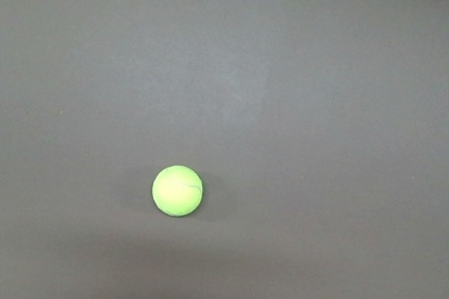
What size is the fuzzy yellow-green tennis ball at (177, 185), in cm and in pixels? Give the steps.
True size ≈ 6.4 cm
Opposite edges: (177, 166), (177, 216)
Size in the image = 216 − 166 = 50 px
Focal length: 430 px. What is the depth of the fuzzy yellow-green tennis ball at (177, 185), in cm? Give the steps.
Distance from the camera = focal length × true size ÷ size in the image = 430 × 6.4 ÷ 50 = 55.0 cm
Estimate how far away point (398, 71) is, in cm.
57.5
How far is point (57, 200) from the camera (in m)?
0.61
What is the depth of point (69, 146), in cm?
59.6
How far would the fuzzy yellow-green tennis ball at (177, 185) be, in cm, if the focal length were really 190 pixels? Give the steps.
Distance from the camera = focal length × true size ÷ size in the image = 190 × 6.4 ÷ 50 = 24.3 cm
